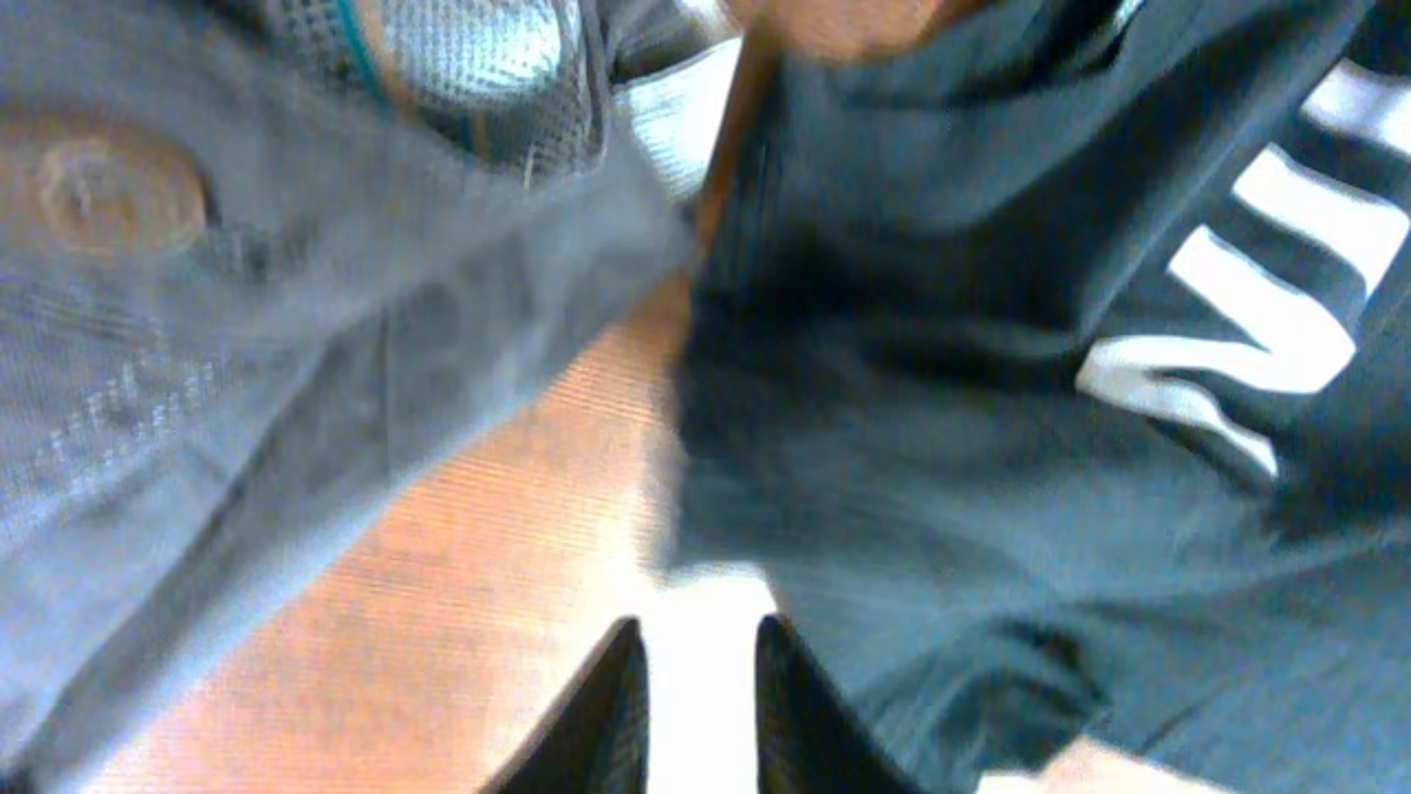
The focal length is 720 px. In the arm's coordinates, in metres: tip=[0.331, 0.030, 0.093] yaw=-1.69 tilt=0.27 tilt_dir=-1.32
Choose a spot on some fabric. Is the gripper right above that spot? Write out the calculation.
Fabric: pixel (1041, 376)
Going straight down, the gripper lands at: (607, 389)
Error right in the image ≈ 0.127 m
Error up in the image ≈ -0.002 m
Image right, in the arm's axes = (cos(yaw), sin(yaw)) = (cos(-1.69), sin(-1.69)) = (-0.119, -0.993)
Image up, in the arm's axes = (-sin(yaw), cos(yaw)) = (0.993, -0.119)
Move = error right × image right + error up × image up = 0.127 × (-0.119, -0.993) + (-0.002) × (0.993, -0.119) = (-0.017, -0.126) m
Target = tip + move = (0.331, 0.030) + (-0.017, -0.126) = (0.314, -0.096) m
Distance to move = √((-0.017)² + (-0.126)²) = 0.127 m
Lined up (within 0.02 m)? 0.127 ≥ 0.02, so no
